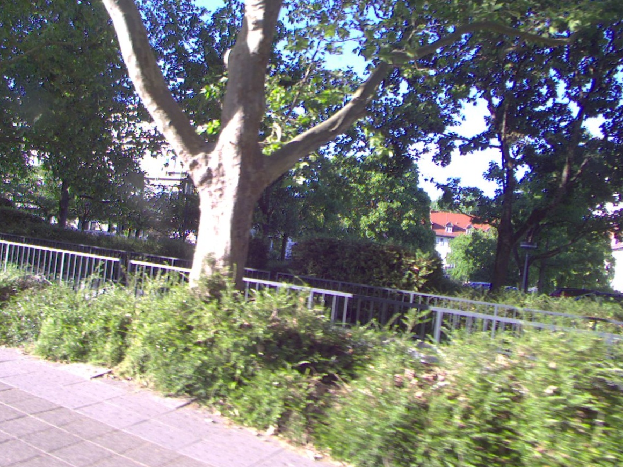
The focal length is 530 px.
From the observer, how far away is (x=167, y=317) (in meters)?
4.70

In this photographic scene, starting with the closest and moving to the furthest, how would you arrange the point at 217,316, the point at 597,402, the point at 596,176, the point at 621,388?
the point at 597,402 → the point at 621,388 → the point at 217,316 → the point at 596,176

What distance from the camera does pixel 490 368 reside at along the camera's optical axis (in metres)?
4.15

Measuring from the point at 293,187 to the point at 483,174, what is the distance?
21.0 meters

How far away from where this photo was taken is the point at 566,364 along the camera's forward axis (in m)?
3.91

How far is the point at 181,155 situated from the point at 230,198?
0.69 metres

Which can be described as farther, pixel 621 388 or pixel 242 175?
pixel 242 175

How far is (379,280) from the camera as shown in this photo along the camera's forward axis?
1128 centimetres

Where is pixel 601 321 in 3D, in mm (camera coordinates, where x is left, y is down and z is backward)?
(-4656, 1376, -8982)

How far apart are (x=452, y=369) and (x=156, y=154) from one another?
1091 cm

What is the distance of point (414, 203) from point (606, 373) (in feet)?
156

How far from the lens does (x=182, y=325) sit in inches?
185

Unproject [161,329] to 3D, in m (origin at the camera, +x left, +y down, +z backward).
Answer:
(1.34, 0.83, -4.60)

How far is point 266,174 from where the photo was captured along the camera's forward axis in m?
5.61

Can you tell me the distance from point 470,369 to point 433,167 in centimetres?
1090

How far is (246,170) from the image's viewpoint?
5.46 meters

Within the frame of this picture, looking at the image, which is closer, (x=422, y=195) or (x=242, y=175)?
(x=242, y=175)

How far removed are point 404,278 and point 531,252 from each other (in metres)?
16.3

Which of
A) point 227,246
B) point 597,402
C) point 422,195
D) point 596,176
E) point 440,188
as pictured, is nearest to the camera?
point 597,402

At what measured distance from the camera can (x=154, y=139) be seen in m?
12.7

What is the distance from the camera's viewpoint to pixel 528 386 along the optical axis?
3.85 meters

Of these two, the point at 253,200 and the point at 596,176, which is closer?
the point at 253,200

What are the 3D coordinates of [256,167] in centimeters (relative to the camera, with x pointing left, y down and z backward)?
(58, -66, -554)
